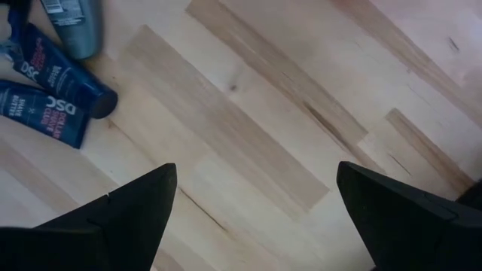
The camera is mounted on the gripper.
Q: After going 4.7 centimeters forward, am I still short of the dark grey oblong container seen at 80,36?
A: Yes.
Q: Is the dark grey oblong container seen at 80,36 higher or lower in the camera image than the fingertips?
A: Higher.
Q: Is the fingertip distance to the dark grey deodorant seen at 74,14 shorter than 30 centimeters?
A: Yes.
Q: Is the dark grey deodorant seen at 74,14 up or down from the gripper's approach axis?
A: up
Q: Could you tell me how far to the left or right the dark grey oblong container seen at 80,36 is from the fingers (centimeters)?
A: 13.7 to the left
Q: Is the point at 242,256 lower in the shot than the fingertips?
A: Yes.
